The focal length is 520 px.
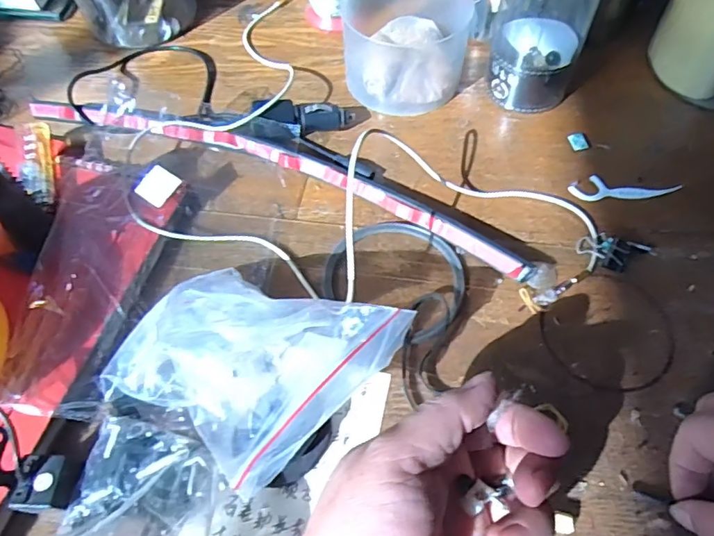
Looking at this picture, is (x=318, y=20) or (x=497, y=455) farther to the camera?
(x=318, y=20)

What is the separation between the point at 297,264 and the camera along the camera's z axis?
332 mm

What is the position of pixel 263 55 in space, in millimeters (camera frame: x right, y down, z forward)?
(-81, -184, 449)

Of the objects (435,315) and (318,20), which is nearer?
(435,315)

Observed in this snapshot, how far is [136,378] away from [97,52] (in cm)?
35.1

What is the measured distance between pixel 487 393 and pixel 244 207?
0.22 metres

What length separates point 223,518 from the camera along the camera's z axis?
0.25 metres

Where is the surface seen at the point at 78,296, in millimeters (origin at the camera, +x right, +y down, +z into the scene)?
(-156, 16, 290)

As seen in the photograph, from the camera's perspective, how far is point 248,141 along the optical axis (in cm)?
37.7

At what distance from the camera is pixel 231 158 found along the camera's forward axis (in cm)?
38.3

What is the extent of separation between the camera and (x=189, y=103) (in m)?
0.41

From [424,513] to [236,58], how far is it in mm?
400

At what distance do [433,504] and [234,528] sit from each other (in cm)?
12.3

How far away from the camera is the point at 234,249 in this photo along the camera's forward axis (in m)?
0.34

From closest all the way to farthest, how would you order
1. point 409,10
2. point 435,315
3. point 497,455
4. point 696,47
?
point 497,455, point 435,315, point 696,47, point 409,10

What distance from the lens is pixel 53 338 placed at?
11.09 inches

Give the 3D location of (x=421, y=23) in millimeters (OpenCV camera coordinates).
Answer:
(51, -192, 408)

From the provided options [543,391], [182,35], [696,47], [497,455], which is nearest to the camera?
[497,455]

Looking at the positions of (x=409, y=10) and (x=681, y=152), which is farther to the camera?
(x=409, y=10)

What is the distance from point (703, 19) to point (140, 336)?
42.0 centimetres

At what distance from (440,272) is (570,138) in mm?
151

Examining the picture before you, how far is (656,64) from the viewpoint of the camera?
1.360 feet

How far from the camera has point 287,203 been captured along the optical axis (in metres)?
0.36
